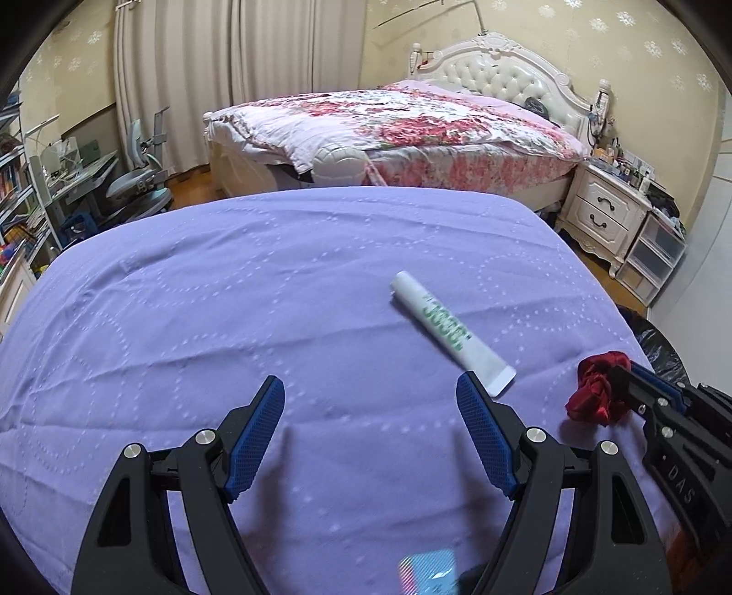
[request] To avoid crossing, the arm entering from the image's left edge should take which object, the white tube at 476,358 or the white nightstand at 600,222?
A. the white tube B. the white nightstand
[reply] A.
[request] Going straight to the white tube at 476,358 from the white nightstand at 600,222, does the wrist move toward the image's right or left side?
A. left B. right
[reply] A.
[request] Starting at the camera, which would the arm touch after the longer straight move, the white nightstand at 600,222 or the dark red rag at 593,403?
A. the white nightstand B. the dark red rag
[reply] A.
[request] Would the white nightstand at 600,222 need a longer hook than the white tube at 476,358 to pull it in to the camera?
A. yes B. no
[reply] A.
[request] Where should a robot be, right or left of the purple cloth at 153,329, to pull it away from the side edge of the picture it's nearest?
A. left B. right
[reply] B.
[request] Measuring distance in pixels from the image's bottom edge, which of the white tube at 476,358 or the white nightstand at 600,222 is farther?
A. the white tube B. the white nightstand
[reply] B.
